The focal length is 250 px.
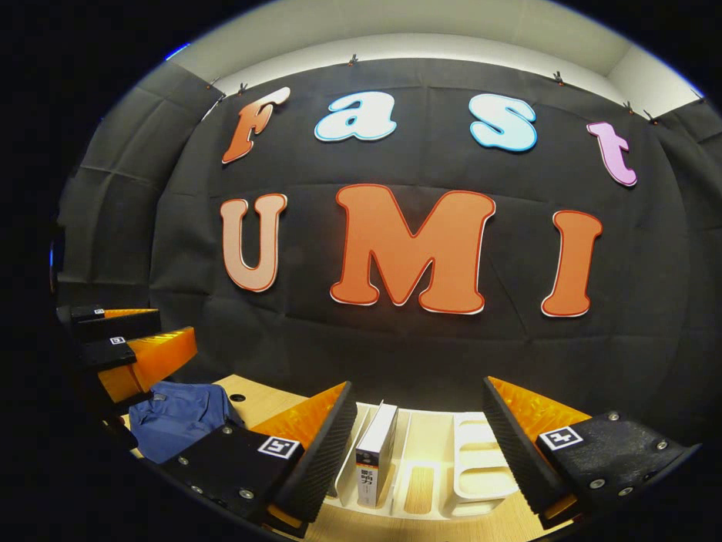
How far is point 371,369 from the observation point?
59.9 cm

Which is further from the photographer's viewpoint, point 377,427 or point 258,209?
point 258,209

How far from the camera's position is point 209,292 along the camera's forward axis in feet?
2.430

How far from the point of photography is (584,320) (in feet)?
1.361

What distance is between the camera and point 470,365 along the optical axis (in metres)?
0.517

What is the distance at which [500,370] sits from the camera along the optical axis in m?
0.495

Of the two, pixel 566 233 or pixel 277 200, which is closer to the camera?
pixel 566 233

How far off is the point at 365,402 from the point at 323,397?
24.35 inches

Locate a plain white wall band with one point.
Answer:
[414,48]

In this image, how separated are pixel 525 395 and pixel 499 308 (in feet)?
1.471

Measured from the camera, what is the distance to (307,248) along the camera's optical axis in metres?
0.603

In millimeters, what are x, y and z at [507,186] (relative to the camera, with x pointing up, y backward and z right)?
(223, -457, 321)

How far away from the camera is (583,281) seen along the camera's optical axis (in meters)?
0.411

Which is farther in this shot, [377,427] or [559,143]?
[559,143]

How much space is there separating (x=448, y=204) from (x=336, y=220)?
260 mm

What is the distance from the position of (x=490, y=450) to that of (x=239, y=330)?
2.505ft

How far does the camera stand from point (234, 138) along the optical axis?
673mm

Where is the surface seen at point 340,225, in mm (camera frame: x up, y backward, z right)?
(120, -572, -49)
